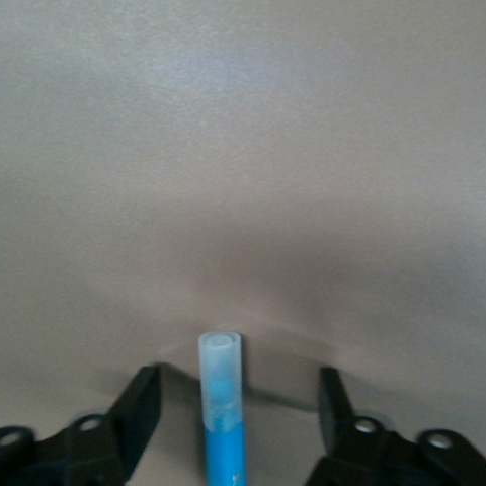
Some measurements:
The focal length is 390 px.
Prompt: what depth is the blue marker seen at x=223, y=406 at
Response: Around 148 millimetres.

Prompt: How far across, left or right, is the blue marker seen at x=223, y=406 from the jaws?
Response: About 7 millimetres left.

